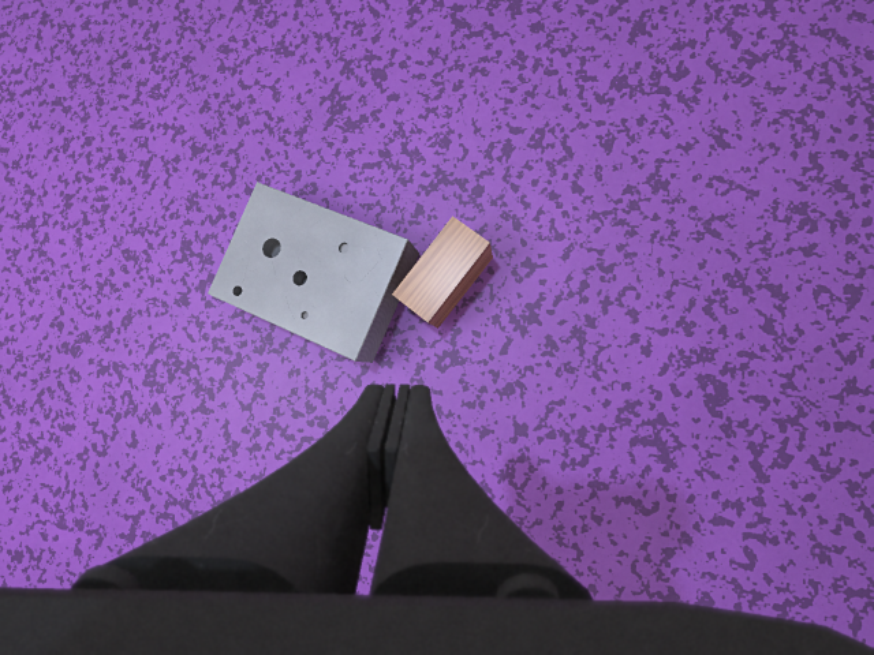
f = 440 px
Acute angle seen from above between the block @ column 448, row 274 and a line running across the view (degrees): 51
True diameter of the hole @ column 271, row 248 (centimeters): 1.3
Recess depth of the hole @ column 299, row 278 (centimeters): 1.2
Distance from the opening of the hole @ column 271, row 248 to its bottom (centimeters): 1.0
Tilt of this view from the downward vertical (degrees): 12
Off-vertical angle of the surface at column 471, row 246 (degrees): 90
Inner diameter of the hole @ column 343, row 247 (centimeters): 0.7
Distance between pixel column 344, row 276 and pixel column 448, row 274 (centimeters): 6.3
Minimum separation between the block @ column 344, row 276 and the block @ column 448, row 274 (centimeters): 0.5
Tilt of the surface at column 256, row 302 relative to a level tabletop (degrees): 0
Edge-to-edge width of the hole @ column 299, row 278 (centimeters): 1.0
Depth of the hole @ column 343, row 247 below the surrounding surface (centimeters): 0.3
